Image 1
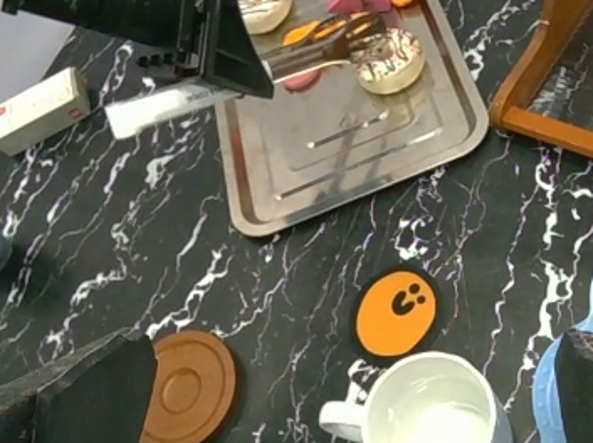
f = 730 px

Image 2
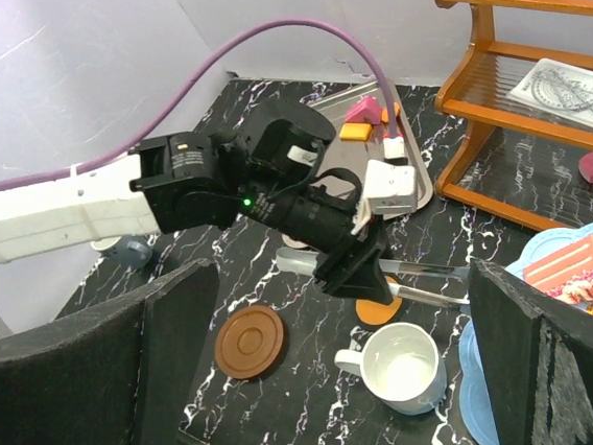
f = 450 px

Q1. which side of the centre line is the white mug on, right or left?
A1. Right.

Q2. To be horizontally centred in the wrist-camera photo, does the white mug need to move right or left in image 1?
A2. Left.

